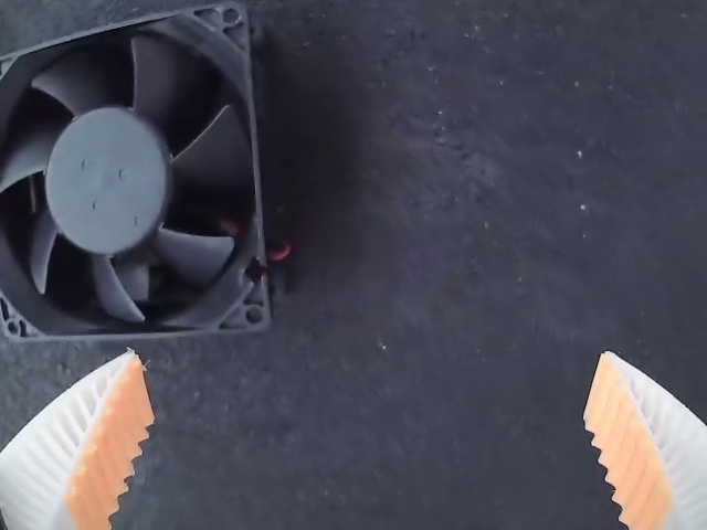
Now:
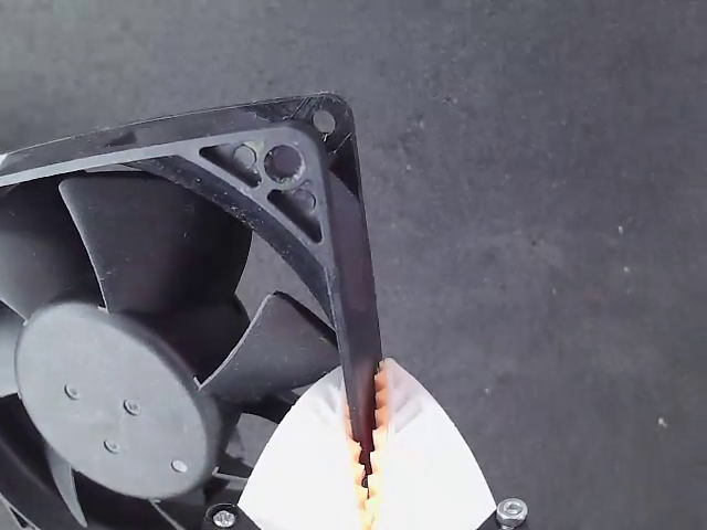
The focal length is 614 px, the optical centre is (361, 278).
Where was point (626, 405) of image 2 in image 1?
[565, 379]
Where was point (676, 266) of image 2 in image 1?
[644, 210]
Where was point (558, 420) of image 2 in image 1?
[475, 389]
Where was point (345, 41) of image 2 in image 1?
out of view
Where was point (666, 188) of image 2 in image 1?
[641, 111]
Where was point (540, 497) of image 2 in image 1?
[446, 484]
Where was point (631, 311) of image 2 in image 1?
[582, 260]
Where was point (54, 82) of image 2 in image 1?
out of view
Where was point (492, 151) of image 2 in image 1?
[419, 33]
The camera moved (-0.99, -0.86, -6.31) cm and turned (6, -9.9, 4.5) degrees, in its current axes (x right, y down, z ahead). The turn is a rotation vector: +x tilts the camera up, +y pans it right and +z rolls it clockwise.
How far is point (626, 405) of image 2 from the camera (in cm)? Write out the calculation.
Same point in image 1: (565, 379)
Lens distortion: too large to triangulate
Depth ≈ 25.2 cm
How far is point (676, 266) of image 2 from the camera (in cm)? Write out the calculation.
Same point in image 1: (644, 210)
Lens distortion: too large to triangulate
Depth ≈ 23.7 cm
